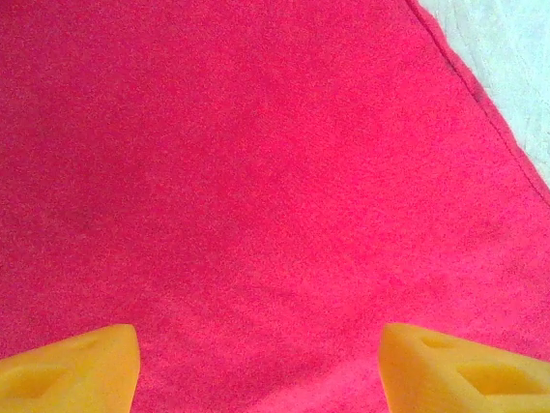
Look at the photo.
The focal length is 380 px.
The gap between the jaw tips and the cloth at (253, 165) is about 5.9 centimeters.
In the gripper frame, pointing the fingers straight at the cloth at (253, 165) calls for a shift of 0.1 centimeters to the left and 2.6 centimeters up.
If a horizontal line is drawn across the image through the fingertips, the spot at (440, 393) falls below it.
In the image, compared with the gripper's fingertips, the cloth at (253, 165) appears higher.
